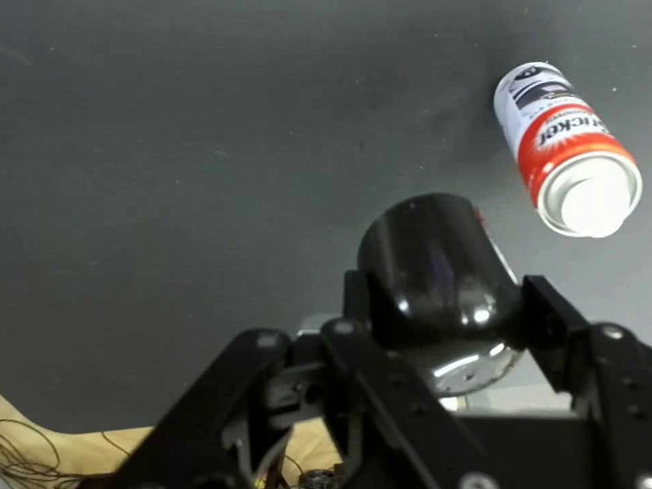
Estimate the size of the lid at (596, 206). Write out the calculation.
Real size ≈ 3.6 cm
Edges: (562, 202), (630, 211)
Apparent size = √((630 - 562)² + (211 - 202)²) = 69 px
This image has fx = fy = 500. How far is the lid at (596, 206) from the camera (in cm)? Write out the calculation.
Distance = focal length · real size / apparent size = 500 · 3.6 / 69 = 26.1 cm
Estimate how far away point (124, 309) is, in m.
0.55
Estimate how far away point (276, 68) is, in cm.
37.5
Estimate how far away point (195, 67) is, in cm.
37.8
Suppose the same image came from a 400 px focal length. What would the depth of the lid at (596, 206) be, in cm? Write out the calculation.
Distance = focal length · real size / apparent size = 400 · 3.6 / 69 = 20.9 cm
